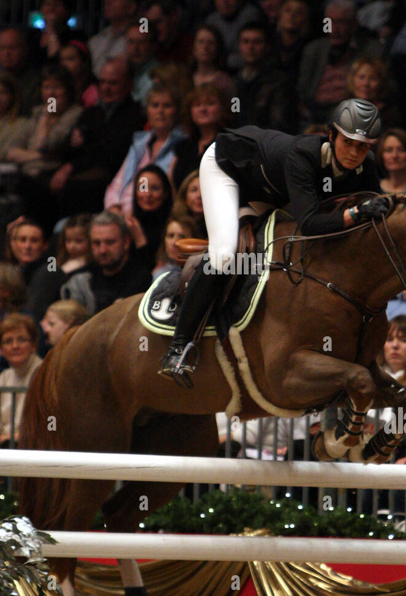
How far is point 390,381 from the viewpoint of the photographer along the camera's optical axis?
1006 cm

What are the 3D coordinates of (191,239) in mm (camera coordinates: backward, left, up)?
(-11134, 52, 265)

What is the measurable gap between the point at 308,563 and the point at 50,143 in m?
9.08

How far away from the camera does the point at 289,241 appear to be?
10277mm

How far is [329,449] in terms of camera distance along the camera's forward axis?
978 cm

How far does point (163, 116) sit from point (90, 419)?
273 inches

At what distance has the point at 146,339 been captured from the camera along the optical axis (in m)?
11.2

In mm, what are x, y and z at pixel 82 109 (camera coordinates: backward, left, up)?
(-20653, 1008, 1571)

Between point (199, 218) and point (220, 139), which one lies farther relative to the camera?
point (199, 218)

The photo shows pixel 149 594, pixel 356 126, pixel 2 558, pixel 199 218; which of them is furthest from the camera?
pixel 199 218

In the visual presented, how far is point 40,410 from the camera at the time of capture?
11982 mm

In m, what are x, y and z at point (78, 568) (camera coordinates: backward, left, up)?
(-12.49, 0.63, -1.37)

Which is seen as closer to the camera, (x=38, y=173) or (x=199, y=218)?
(x=199, y=218)

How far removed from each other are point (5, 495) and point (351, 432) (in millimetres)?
3981

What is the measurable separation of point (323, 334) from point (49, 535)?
193cm

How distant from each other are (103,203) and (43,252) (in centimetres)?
90

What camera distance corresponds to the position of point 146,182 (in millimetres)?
17537

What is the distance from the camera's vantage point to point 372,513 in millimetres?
13514

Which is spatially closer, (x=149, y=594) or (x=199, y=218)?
(x=149, y=594)

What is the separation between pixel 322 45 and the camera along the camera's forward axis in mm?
18564

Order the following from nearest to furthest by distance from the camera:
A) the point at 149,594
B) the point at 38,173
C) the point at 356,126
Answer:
the point at 356,126, the point at 149,594, the point at 38,173

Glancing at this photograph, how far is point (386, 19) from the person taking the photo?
1893 cm

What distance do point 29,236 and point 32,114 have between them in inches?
121
